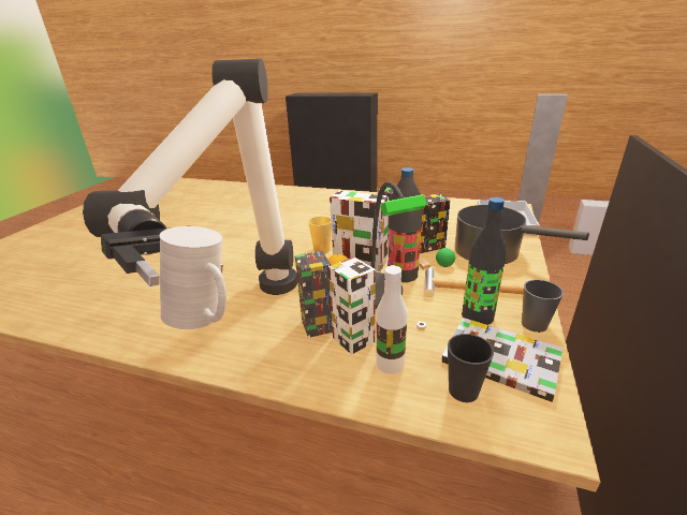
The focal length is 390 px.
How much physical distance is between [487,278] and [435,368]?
230 mm

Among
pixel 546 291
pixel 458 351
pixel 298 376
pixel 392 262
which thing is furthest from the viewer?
pixel 392 262

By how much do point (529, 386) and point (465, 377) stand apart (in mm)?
146

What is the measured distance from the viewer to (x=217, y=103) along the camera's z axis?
0.73 metres

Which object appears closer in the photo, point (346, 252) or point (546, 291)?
point (546, 291)

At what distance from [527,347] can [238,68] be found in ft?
2.65

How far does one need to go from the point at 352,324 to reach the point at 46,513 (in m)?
1.51

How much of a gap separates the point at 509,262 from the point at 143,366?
3.312 feet

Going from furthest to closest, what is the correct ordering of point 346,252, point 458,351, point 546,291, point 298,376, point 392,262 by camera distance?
point 346,252 → point 392,262 → point 546,291 → point 298,376 → point 458,351

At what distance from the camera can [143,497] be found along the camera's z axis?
148.8 cm

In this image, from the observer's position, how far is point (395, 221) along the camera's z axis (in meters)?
1.02

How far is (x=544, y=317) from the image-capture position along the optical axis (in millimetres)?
872

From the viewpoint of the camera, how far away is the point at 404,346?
2.572ft

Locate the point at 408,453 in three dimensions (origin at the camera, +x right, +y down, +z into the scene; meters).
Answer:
(0.266, 0.803, 1.608)

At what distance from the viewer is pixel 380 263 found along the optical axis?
3.760 ft

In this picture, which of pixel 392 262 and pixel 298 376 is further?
pixel 392 262

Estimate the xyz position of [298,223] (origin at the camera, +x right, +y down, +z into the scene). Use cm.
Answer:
(-16.9, -12.8, 148.5)

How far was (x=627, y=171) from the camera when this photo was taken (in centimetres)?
136.0

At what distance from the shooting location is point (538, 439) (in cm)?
66.4

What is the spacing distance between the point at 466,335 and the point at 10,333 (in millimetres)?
1075

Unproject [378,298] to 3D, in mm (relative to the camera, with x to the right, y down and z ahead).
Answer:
(90, 106, 1008)

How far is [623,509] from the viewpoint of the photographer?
109.1cm
